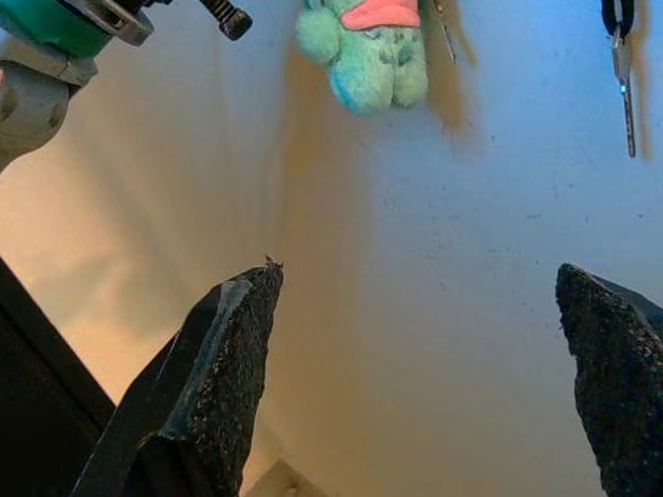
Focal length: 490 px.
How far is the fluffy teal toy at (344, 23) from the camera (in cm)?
22.1
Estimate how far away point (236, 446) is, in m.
0.082
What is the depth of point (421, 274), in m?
0.320
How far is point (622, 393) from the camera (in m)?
0.083
